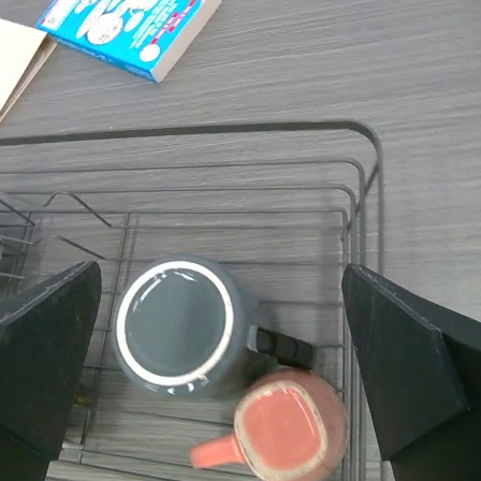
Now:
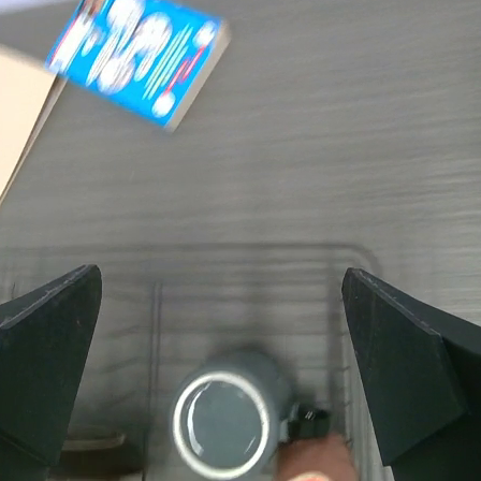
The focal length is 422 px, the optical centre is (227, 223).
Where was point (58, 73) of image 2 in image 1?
[48, 32]
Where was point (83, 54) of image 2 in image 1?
[74, 14]
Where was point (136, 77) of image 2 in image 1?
[125, 30]
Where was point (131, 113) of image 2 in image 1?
[118, 63]
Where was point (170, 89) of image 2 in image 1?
[158, 38]
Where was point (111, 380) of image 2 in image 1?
hidden
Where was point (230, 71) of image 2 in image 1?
[221, 26]
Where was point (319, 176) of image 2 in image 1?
[311, 116]
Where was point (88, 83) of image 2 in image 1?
[78, 36]
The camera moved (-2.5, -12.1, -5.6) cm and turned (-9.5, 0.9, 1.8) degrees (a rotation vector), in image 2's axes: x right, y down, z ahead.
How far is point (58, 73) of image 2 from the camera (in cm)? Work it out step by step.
In image 1: (48, 32)
Lens distortion: small
With the camera's turn undone = (48, 32) rotated by (9.5, -0.9, -1.8) degrees = (15, -55)
Disparity in y = -55 - 73 = -128 px
Pixels from centre = -55 - 223 = -278 px
Depth = (focal length × move down - pixels from centre × move ahead) / disparity = (422 × (-12.1) - (-278) × (-5.6)) / (-128) = (-5106.2 - 1556.8) / (-128) = -6663 / (-128) = 52.1 cm
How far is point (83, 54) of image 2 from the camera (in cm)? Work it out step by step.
In image 1: (74, 14)
Lens distortion: small
With the camera's turn undone = (74, 14) rotated by (9.5, -0.9, -1.8) degrees = (42, -78)
Disparity in y = -78 - 54 = -132 px
Pixels from centre = -78 - 223 = -301 px
Depth = (focal length × move down - pixels from centre × move ahead) / disparity = (422 × (-12.1) - (-301) × (-5.6)) / (-132) = (-5106.2 - 1685.6) / (-132) = -6791.8 / (-132) = 51.5 cm
